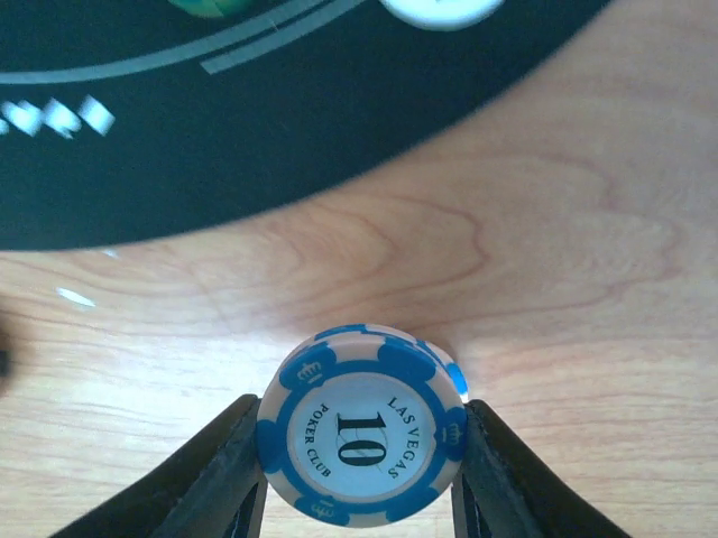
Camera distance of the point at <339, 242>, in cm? ~13.7 centimeters
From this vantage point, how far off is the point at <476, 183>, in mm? ~134 millimeters
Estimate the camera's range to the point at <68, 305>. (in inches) ~5.6 inches
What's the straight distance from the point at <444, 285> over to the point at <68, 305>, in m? ~0.122 meters
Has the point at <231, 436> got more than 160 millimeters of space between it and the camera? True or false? false
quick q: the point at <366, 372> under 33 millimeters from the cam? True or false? false
